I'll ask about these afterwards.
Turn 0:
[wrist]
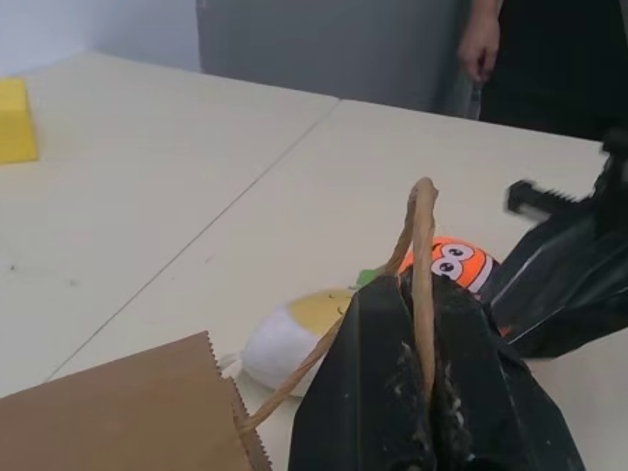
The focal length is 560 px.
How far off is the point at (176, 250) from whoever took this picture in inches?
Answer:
15.9 inches
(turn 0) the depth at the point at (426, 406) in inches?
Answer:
2.4 inches
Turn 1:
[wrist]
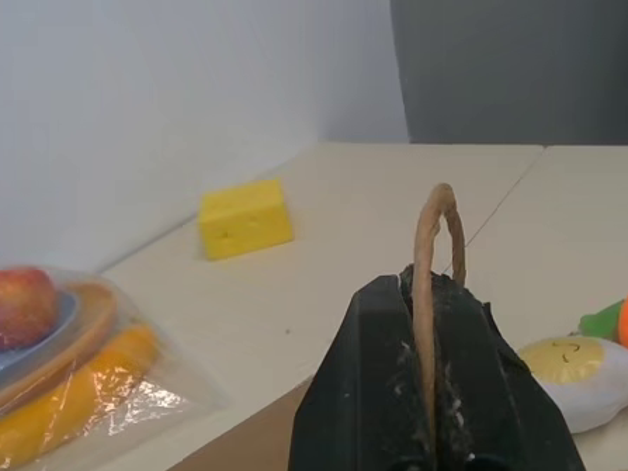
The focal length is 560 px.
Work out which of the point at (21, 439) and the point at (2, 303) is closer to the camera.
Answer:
the point at (21, 439)
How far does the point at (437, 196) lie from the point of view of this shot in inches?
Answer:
3.9 inches
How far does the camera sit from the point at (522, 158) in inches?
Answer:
27.2 inches
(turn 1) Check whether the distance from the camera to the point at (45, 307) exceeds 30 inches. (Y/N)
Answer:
N
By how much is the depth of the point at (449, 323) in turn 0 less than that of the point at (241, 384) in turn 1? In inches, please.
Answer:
13.6 inches
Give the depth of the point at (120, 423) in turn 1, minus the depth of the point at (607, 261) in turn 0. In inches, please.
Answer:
10.3 inches
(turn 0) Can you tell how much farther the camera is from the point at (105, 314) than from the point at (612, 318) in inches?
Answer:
8.6 inches
